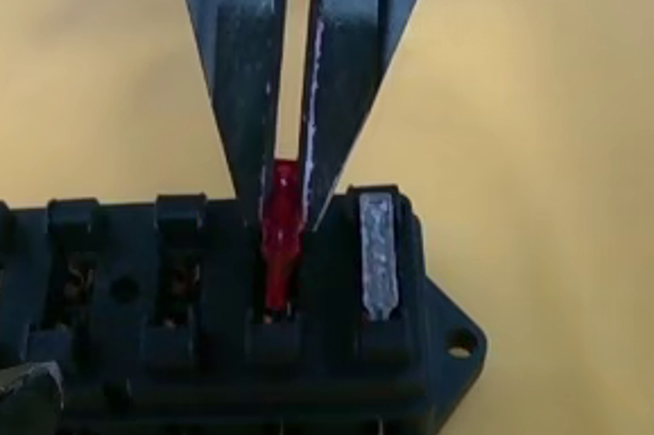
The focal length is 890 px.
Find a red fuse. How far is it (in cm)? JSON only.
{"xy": [281, 225], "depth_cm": 12.0}
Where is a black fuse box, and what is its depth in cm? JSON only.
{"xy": [132, 347], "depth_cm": 12.9}
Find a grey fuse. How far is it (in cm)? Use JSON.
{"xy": [381, 252], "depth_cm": 12.9}
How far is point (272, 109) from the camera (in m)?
0.112
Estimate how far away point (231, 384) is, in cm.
12.5
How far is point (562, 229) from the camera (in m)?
0.163
